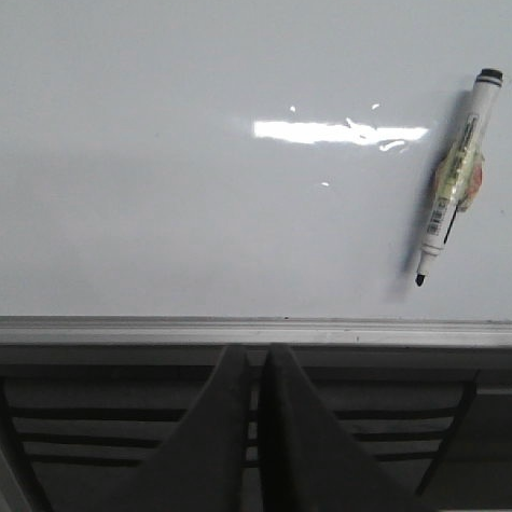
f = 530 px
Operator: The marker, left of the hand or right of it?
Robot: It's right for the marker.
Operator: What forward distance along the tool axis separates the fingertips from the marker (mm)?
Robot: Looks like 213 mm.
